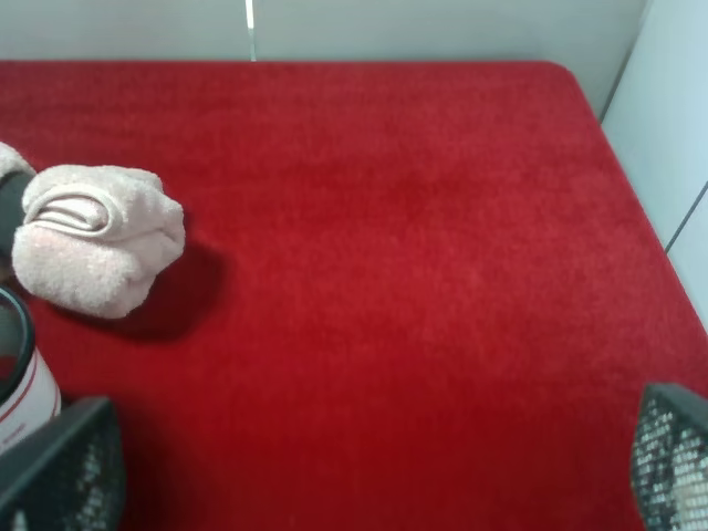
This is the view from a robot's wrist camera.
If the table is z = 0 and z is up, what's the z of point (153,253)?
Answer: Its height is 0.043m.
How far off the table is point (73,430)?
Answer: Its height is 0.276m.
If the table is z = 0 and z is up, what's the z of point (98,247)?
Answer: It's 0.063m up.
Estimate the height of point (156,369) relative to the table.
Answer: Its height is 0.000m.
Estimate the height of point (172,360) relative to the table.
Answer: It's 0.000m up.
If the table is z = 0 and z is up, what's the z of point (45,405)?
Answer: It's 0.050m up.
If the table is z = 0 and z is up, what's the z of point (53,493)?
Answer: Its height is 0.278m.
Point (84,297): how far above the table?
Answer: It's 0.039m up.
